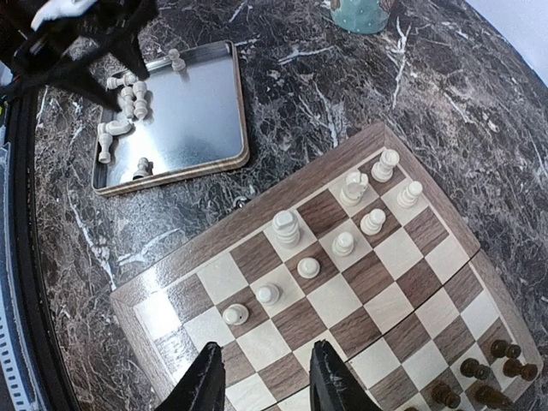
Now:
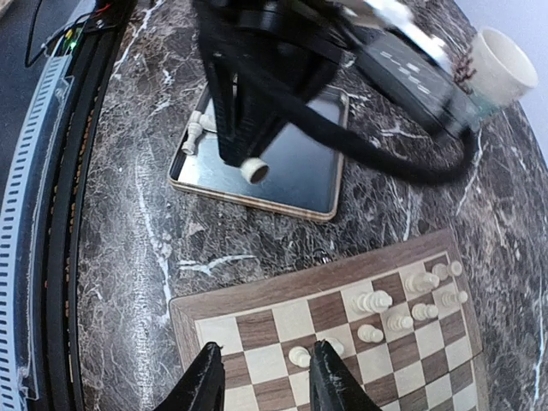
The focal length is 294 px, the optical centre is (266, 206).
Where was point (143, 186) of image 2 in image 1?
[76, 205]
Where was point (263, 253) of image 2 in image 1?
[185, 222]
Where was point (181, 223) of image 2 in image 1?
[111, 224]
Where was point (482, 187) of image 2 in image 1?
[417, 70]
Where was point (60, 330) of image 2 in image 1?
[50, 358]
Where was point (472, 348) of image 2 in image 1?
[464, 247]
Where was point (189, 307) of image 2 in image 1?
[126, 296]
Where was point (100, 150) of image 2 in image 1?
[40, 191]
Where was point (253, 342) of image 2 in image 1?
[188, 312]
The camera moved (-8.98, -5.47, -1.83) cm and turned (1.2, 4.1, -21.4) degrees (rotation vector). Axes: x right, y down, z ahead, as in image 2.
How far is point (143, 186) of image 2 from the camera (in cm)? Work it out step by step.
Match in image 1: (76, 205)
Lens distortion: too large to triangulate
Depth ≈ 28.4 cm
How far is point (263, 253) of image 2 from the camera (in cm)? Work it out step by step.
Match in image 1: (185, 222)
Lens distortion: small
Corrected for the turn = (185, 222) rotated by (-1.2, -4.1, 21.4) degrees = (161, 193)
Shift in x = 161 - 263 = -102 px
Pixels from centre = 161 - 266 = -105 px
Depth = (focal length * move right - pixels from centre * move ahead) / shift = (294 * (-8.98) - (-105) * (-1.83)) / (-102) = (-2640.12 - 192.15) / (-102) = -2832.27 / (-102) = 27.8 cm
